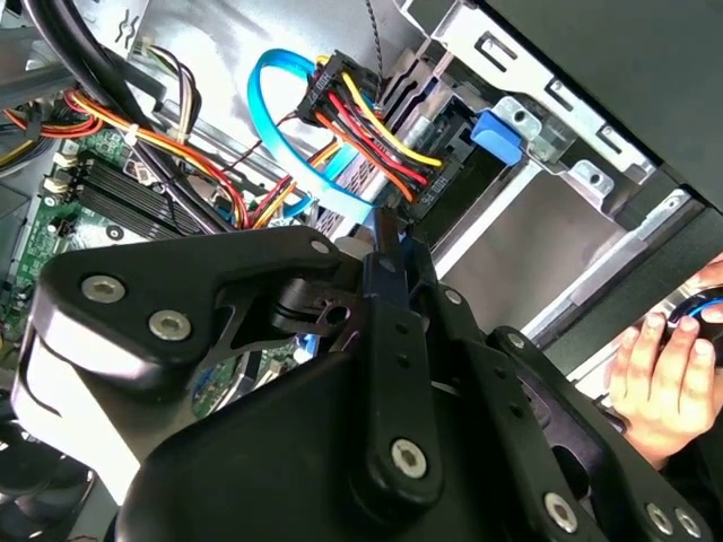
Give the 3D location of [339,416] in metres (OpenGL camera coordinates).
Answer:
(-0.004, -0.025, -0.075)

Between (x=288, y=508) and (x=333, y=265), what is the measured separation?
0.063 m

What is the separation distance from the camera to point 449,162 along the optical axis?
5.67 inches

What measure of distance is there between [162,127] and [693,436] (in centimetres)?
49.0

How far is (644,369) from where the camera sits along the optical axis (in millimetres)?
377

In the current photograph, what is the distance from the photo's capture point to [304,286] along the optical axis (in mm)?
106

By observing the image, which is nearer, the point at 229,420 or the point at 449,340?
the point at 229,420

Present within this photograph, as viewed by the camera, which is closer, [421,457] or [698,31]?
[421,457]

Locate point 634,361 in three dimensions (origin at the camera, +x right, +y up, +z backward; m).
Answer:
(0.238, -0.081, -0.385)

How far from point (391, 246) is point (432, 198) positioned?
0.031 metres

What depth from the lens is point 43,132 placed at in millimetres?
241

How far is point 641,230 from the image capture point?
0.492ft

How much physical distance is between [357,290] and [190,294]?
1.85 inches

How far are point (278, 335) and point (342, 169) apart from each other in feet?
0.446

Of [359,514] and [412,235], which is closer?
[359,514]

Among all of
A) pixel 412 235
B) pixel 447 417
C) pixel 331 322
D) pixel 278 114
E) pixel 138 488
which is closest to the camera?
pixel 138 488

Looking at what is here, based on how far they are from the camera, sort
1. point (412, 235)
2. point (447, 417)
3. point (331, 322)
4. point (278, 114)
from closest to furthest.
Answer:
1. point (447, 417)
2. point (331, 322)
3. point (412, 235)
4. point (278, 114)

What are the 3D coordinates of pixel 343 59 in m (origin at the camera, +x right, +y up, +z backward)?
(-0.005, 0.066, -0.140)

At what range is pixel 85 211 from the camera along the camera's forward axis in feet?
1.004

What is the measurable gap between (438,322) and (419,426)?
0.046 meters

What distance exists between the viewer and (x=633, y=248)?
0.502 feet

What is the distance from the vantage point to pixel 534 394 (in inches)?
4.26

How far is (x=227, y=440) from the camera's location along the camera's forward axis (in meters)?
0.062
